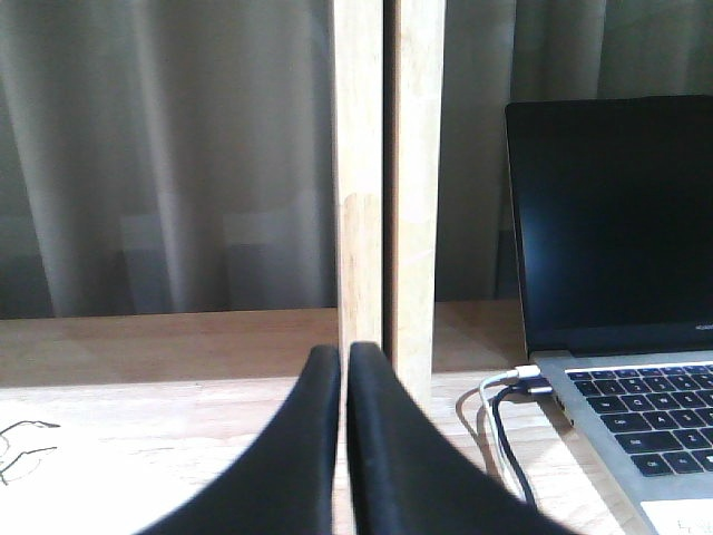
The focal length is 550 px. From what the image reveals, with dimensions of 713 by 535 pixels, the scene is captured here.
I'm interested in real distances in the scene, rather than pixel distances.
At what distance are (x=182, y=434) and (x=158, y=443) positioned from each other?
1.7 centimetres

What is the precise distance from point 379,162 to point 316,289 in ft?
1.417

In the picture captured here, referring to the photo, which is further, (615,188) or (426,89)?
(615,188)

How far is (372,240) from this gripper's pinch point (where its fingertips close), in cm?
11.9

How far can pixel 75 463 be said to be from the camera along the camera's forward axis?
1.240ft

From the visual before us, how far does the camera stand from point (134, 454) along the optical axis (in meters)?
0.385

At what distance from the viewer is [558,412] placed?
0.402 meters

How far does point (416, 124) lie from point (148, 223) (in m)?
0.462

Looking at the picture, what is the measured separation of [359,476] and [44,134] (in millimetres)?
598

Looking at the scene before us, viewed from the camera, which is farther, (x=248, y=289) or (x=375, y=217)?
(x=248, y=289)

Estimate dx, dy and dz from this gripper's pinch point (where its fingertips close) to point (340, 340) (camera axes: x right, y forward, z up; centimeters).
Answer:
(-0.3, 18.0, -2.2)

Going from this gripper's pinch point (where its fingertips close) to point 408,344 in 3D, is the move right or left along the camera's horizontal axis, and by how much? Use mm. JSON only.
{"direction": "right", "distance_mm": 30}

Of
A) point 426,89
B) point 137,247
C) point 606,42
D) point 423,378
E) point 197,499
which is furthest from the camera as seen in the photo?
point 137,247

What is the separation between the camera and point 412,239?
0.799 feet

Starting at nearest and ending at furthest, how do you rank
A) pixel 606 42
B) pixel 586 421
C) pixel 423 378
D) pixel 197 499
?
pixel 197 499, pixel 423 378, pixel 586 421, pixel 606 42

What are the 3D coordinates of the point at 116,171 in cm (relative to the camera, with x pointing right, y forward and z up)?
(-24.6, 59.9, 8.0)

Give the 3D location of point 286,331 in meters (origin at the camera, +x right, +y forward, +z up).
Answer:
(-0.057, 0.545, -0.085)

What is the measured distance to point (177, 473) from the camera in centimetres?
36.7

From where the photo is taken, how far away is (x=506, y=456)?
343 mm

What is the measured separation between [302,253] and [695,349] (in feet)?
1.280

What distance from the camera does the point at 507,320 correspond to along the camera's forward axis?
543mm

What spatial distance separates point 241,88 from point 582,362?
0.421 metres

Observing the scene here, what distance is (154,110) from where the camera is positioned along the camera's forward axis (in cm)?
58.4

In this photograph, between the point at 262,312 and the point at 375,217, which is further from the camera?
the point at 262,312

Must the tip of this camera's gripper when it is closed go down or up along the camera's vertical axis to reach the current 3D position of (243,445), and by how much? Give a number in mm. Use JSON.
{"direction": "down", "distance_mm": 110}

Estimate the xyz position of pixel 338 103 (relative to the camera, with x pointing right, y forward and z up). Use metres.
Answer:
(-0.003, 0.230, 0.059)

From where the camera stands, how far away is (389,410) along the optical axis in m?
0.089
